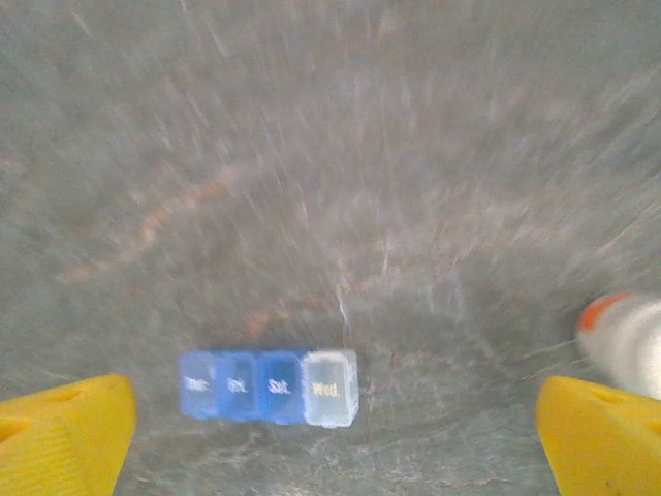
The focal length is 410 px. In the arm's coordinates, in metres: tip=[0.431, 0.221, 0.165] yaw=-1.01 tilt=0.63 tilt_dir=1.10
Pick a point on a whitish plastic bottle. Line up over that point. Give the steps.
Whitish plastic bottle: pixel (629, 344)
Where the gripper would land: (426, 324)
Gap right in the image ≈ 0.084 m
Gap up in the image ≈ 0.002 m
Image right, in the arm's axes = (cos(yaw), sin(yaw)) = (cos(-1.01), sin(-1.01)) = (0.532, -0.847)
Image up, in the arm's axes = (-sin(yaw), cos(yaw)) = (0.847, 0.532)
Move = gap right × image right + gap up × image up = 0.084 × (0.532, -0.847) + 0.002 × (0.847, 0.532) = (0.046, -0.070) m
Target = tip + move = (0.431, 0.221) + (0.046, -0.070) = (0.477, 0.151) m
Length of the move = √(0.046² + (-0.070)²) = 0.084 m
Lined up before the move (within 0.02 m)? 0.084 ≥ 0.02, so no
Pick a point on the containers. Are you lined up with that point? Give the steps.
Containers: pixel (270, 388)
Where the gripper would land: (426, 324)
Gap right in the image ≈ -0.088 m
Gap up in the image ≈ -0.038 m
Image right, in the arm's axes = (cos(yaw), sin(yaw)) = (cos(-1.01), sin(-1.01)) = (0.532, -0.847)
Image up, in the arm's axes = (-sin(yaw), cos(yaw)) = (0.847, 0.532)
Move = gap right × image right + gap up × image up = -0.088 × (0.532, -0.847) + (-0.038) × (0.847, 0.532) = (-0.079, 0.054) m
Target = tip + move = (0.431, 0.221) + (-0.079, 0.054) = (0.352, 0.275) m
Length of the move = √((-0.079)² + 0.054²) = 0.096 m
Lined up (within 0.02 m)? 0.096 ≥ 0.02, so no
